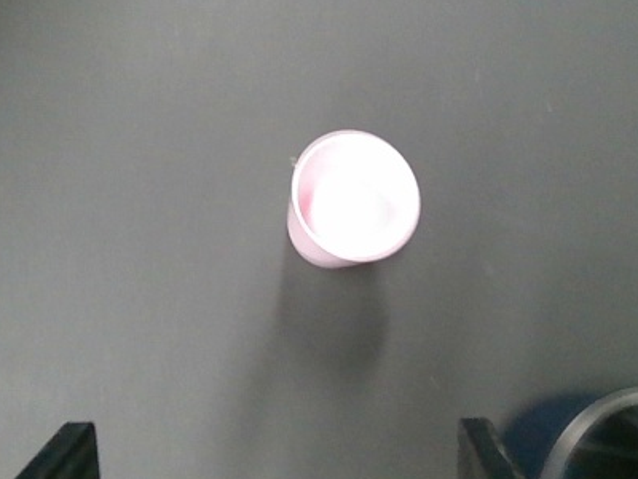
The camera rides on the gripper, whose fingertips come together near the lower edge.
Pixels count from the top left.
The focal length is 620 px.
<question>In the camera's picture, would you move the gripper up or down to point at the pink cup at (354, 197)?</question>
<answer>up</answer>
<question>How far to go forward till I'm level with the pink cup at (354, 197) in meters?</question>
<answer>0.263</answer>
<question>How far across, left or right, is the pink cup at (354, 197) from the jaws in meters?</question>
<answer>0.034 right</answer>
